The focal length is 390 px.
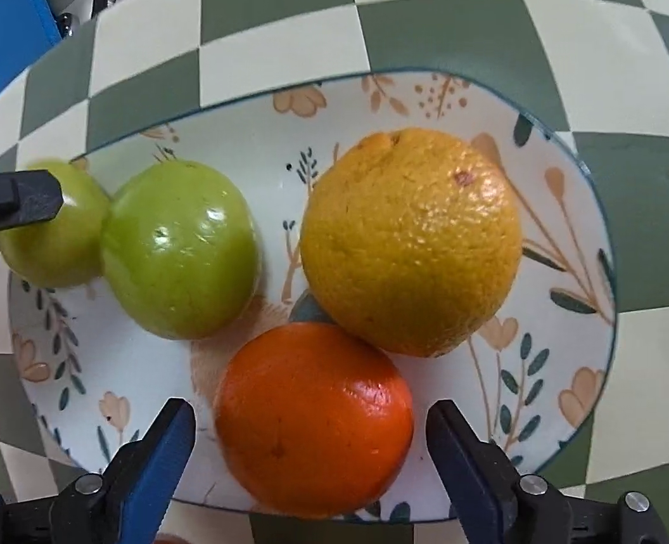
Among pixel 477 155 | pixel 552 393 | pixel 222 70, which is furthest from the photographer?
pixel 222 70

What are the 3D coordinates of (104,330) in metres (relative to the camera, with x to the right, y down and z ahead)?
(-0.115, 0.028, 0.170)

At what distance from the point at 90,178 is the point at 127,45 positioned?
4.10 inches

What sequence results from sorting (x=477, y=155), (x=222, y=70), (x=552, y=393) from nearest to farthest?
(x=477, y=155) < (x=552, y=393) < (x=222, y=70)

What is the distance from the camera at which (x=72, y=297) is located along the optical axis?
17.4cm

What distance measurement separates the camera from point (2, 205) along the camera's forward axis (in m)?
0.09

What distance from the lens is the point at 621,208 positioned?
130 millimetres

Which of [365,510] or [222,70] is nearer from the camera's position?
[365,510]

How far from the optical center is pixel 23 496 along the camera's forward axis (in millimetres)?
207

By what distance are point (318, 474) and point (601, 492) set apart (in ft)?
0.46

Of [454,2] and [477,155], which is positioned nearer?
[477,155]

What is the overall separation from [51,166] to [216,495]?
15.5 cm

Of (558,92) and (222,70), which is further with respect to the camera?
(222,70)

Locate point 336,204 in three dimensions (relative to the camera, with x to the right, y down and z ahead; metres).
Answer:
(0.000, -0.016, 0.093)

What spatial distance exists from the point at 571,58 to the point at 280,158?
5.47 inches

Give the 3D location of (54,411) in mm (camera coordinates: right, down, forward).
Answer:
(-150, 72, 160)

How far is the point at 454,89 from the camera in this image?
11.9cm

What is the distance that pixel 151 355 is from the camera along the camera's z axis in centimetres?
16.4

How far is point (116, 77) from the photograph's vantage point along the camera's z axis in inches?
7.12

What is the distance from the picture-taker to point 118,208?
0.364 feet

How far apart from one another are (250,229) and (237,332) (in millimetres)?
51

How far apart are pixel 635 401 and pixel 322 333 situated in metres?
0.14

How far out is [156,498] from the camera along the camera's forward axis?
0.08 m
